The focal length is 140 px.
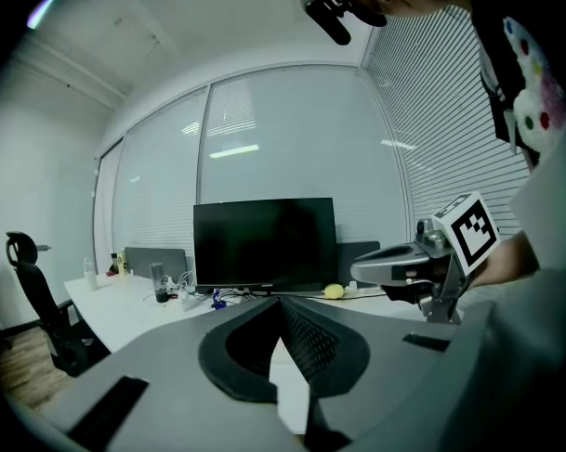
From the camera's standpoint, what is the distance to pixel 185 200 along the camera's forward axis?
0.839 meters

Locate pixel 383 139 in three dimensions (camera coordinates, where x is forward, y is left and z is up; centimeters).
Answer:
(70.6, -64.4, 55.6)

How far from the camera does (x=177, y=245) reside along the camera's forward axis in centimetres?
83.2

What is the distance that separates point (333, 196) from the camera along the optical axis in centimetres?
73.4

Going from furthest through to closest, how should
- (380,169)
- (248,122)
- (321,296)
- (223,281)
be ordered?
1. (248,122)
2. (380,169)
3. (321,296)
4. (223,281)

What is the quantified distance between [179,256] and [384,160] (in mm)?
1422

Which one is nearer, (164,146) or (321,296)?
(321,296)

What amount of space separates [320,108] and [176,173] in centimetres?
113.2

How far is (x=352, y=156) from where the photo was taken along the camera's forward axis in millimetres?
728

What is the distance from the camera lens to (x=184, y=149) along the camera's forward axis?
875 mm

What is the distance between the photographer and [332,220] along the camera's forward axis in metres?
0.605

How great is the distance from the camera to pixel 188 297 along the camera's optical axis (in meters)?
0.513

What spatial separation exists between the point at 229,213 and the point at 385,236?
81.7cm

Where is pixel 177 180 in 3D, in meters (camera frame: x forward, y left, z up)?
(0.864, 0.782, 0.340)

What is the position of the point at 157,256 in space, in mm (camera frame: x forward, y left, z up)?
(802, 912, -222)

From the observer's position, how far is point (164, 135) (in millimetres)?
928

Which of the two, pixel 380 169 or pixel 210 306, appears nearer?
pixel 210 306

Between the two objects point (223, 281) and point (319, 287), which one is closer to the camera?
point (223, 281)

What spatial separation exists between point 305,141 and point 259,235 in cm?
62.6

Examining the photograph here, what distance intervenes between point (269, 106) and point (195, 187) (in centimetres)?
76.7

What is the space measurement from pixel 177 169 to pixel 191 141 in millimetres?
241

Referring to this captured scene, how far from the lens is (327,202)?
24.11 inches

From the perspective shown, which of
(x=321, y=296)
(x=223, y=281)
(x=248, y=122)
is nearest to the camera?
(x=223, y=281)
